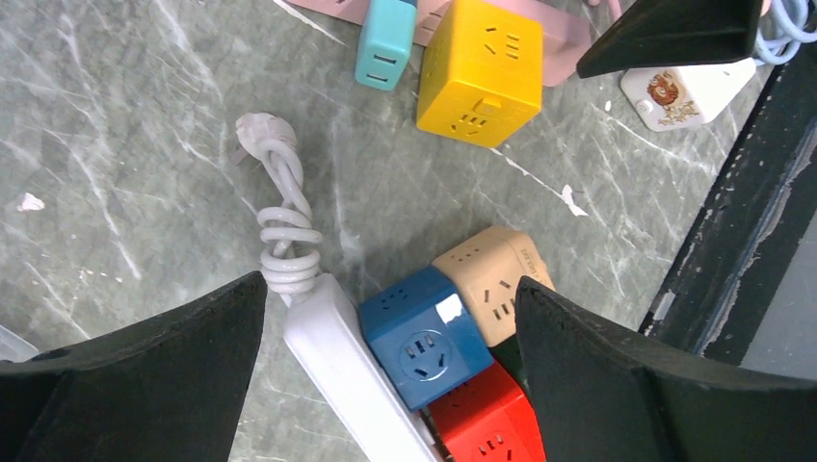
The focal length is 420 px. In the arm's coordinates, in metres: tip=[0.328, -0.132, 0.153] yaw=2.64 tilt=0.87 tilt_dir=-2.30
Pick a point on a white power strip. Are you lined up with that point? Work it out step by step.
White power strip: at (389, 432)
Spot straight below the gripper: (345, 248)
Offset right in the image ≈ 0.016 m
Offset up in the image ≈ -0.093 m
Image right, in the arm's axes = (cos(yaw), sin(yaw)) = (cos(2.64), sin(2.64)) = (-0.877, 0.481)
Image up, in the arm's axes = (-sin(yaw), cos(yaw)) = (-0.481, -0.877)
Move = offset right × image right + offset up × image up = 0.016 × (-0.877, 0.481) + (-0.093) × (-0.481, -0.877) = (0.031, 0.089) m
Target = tip + move = (0.328, -0.132) + (0.031, 0.089) = (0.359, -0.043) m
Distance to move = √(0.031² + 0.089²) = 0.094 m
Lined up (within 0.02 m)? 0.094 ≥ 0.02, so no
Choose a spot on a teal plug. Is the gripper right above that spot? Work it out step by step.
Teal plug: at (386, 36)
Spot straight below the gripper: (345, 248)
Offset right in the image ≈ 0.014 m
Offset up in the image ≈ 0.120 m
Image right, in the arm's axes = (cos(yaw), sin(yaw)) = (cos(2.64), sin(2.64)) = (-0.877, 0.481)
Image up, in the arm's axes = (-sin(yaw), cos(yaw)) = (-0.481, -0.877)
Move = offset right × image right + offset up × image up = 0.014 × (-0.877, 0.481) + 0.120 × (-0.481, -0.877) = (-0.070, -0.099) m
Target = tip + move = (0.328, -0.132) + (-0.070, -0.099) = (0.258, -0.231) m
Distance to move = √((-0.070)² + (-0.099)²) = 0.121 m
Lined up (within 0.02 m)? 0.121 ≥ 0.02, so no
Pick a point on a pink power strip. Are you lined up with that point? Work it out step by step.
Pink power strip: at (566, 28)
Spot straight below the gripper: (345, 248)
Offset right in the image ≈ 0.131 m
Offset up in the image ≈ 0.144 m
Image right, in the arm's axes = (cos(yaw), sin(yaw)) = (cos(2.64), sin(2.64)) = (-0.877, 0.481)
Image up, in the arm's axes = (-sin(yaw), cos(yaw)) = (-0.481, -0.877)
Move = offset right × image right + offset up × image up = 0.131 × (-0.877, 0.481) + 0.144 × (-0.481, -0.877) = (-0.184, -0.063) m
Target = tip + move = (0.328, -0.132) + (-0.184, -0.063) = (0.144, -0.195) m
Distance to move = √((-0.184)² + (-0.063)²) = 0.194 m
Lined up (within 0.02 m)? 0.194 ≥ 0.02, so no
